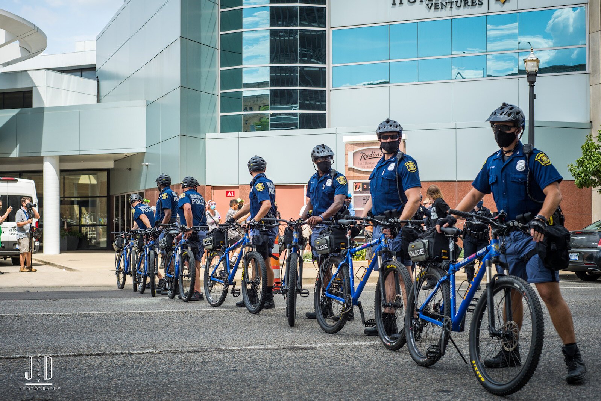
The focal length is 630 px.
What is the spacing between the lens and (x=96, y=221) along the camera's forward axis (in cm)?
3344

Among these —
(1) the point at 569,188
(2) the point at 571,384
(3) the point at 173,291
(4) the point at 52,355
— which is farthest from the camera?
(1) the point at 569,188

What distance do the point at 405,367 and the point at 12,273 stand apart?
1440cm

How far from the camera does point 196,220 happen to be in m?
10.2

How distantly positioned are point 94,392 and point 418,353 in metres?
2.46

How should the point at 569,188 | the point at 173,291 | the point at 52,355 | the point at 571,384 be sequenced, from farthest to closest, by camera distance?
the point at 569,188
the point at 173,291
the point at 52,355
the point at 571,384

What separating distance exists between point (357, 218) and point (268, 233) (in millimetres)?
2342

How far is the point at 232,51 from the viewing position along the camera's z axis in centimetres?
2527

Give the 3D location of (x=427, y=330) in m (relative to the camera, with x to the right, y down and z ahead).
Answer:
(1.01, 1.04, 5.03)

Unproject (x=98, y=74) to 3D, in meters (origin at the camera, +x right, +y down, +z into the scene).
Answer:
(-11.18, -6.96, 35.00)

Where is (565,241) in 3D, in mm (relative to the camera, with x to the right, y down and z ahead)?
(1803, 276, 4301)

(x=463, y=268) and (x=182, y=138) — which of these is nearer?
(x=463, y=268)

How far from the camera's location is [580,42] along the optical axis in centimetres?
2370

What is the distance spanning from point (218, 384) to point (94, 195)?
1217 inches

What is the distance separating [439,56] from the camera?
2448cm

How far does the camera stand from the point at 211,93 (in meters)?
25.0

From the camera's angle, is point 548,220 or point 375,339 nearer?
point 548,220

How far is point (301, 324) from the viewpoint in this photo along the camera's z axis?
7.23 metres

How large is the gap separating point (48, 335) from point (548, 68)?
22.0 meters

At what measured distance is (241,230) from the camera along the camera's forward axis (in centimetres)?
1534

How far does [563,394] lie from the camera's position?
4133mm

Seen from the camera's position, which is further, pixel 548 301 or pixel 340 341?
pixel 340 341

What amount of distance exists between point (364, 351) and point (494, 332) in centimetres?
162
